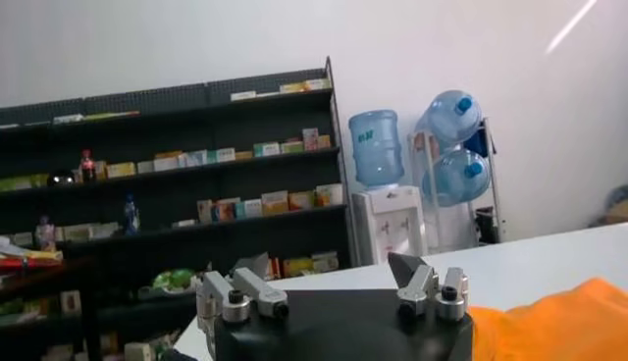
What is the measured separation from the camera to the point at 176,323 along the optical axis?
189.0 cm

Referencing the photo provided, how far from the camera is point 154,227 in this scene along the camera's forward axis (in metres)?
1.899

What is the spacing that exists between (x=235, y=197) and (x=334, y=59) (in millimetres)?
1026

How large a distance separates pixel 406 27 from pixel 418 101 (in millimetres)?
458

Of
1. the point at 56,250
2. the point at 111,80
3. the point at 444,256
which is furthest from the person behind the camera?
the point at 111,80

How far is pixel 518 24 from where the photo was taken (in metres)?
2.032

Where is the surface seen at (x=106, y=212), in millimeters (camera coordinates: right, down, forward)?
(-1221, 156, 1888)

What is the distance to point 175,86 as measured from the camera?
1886 mm

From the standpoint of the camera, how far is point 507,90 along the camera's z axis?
2.042 metres

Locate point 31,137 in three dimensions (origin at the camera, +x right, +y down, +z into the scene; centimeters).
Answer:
(-149.3, -25.3, 169.5)

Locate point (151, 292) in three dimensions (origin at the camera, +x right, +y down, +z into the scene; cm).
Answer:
(-84.6, 55.6, 167.2)

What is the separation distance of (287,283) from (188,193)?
4.698 feet

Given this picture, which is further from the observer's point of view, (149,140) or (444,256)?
(149,140)

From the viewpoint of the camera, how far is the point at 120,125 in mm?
1689

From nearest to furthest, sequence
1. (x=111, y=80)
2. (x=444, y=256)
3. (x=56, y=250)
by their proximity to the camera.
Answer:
(x=444, y=256), (x=56, y=250), (x=111, y=80)

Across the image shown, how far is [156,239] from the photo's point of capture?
73.94 inches

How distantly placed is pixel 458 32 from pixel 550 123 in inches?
32.94

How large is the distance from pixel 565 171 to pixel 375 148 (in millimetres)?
1384

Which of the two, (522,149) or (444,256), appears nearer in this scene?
(444,256)

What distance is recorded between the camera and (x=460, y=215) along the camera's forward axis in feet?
6.594

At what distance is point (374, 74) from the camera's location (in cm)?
198.0

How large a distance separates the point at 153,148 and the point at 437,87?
5.760ft

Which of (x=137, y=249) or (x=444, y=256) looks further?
(x=137, y=249)
